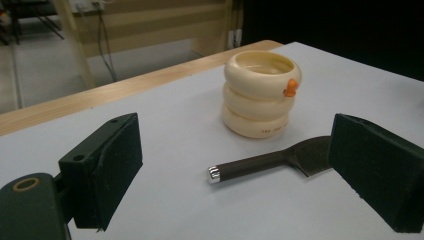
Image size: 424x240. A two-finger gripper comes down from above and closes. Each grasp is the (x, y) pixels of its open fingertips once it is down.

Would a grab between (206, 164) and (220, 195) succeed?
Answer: No

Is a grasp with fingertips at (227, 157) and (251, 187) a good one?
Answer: Yes

